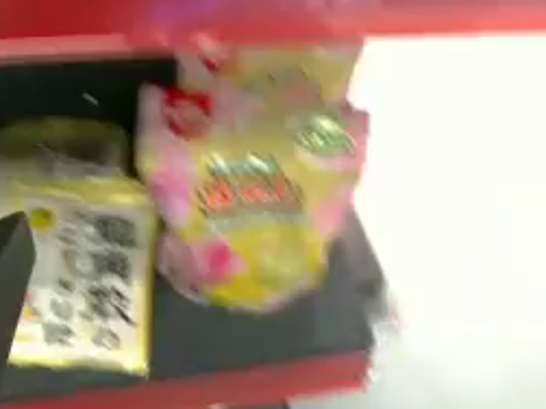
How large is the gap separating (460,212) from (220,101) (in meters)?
0.962

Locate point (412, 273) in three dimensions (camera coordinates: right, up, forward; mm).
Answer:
(256, -128, 1312)

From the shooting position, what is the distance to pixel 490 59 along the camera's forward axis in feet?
5.374

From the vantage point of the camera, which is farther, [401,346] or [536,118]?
[536,118]

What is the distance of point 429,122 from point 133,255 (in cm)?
100.3

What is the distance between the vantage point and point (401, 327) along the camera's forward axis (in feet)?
4.080

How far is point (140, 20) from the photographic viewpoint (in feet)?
0.878

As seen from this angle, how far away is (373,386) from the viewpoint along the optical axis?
117.2cm

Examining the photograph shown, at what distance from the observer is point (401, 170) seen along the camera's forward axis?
1.432 meters

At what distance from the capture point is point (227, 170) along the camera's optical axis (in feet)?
1.804

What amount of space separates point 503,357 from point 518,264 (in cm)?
20.6

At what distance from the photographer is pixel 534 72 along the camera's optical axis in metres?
1.643

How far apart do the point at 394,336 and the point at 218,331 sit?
66.3cm

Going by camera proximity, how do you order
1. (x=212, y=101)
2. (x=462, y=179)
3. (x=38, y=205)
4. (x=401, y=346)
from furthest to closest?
(x=462, y=179)
(x=401, y=346)
(x=38, y=205)
(x=212, y=101)

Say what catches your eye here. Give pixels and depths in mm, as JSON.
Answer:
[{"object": "yellow-green pack", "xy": [251, 177], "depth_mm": 552}]

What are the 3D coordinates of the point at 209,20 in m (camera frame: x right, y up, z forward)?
(-0.023, 0.068, 0.275)

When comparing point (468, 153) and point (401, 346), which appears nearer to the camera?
point (401, 346)

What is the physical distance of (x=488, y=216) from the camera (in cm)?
141.7
